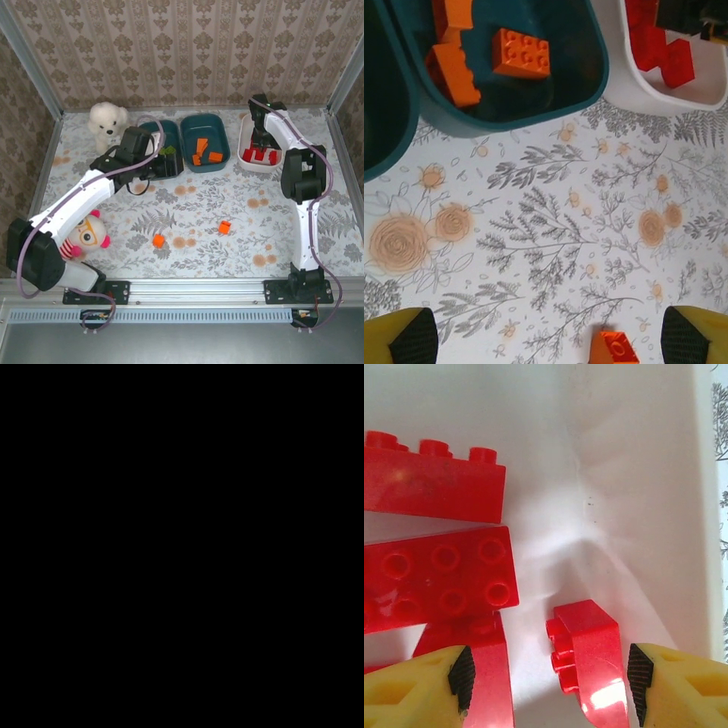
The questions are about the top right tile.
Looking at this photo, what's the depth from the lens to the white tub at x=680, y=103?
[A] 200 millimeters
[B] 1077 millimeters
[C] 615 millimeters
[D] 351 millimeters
D

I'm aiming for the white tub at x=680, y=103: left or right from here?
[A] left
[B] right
B

